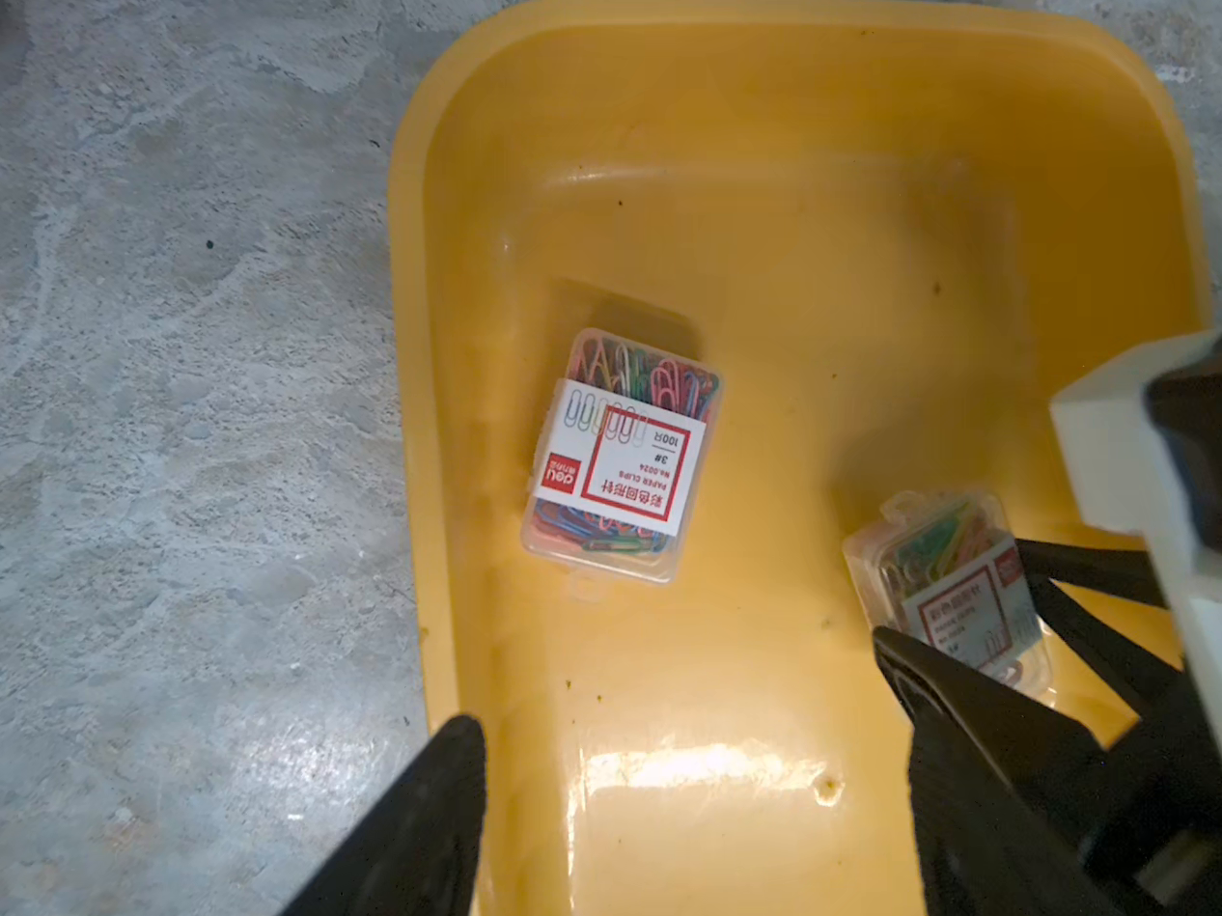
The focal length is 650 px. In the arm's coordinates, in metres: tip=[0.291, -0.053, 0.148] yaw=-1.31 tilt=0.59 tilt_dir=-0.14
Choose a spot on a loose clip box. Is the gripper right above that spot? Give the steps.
Loose clip box: pixel (623, 472)
Spot straight below the gripper: (604, 567)
Gap right in the picture ≈ 0.005 m
Gap up in the picture ≈ 0.028 m
Picture right, in the arm's axes = (cos(yaw), sin(yaw)) = (cos(-1.31), sin(-1.31)) = (0.258, -0.966)
Picture up, in the arm's axes = (-sin(yaw), cos(yaw)) = (0.966, 0.258)
Move = gap right × picture right + gap up × picture up = 0.005 × (0.258, -0.966) + 0.028 × (0.966, 0.258) = (0.028, 0.002) m
Goal = tip + move = (0.291, -0.053) + (0.028, 0.002) = (0.319, -0.051) m
Distance to move = √(0.028² + 0.002²) = 0.028 m
Lined up (within 0.02 m)? 0.028 ≥ 0.02, so no
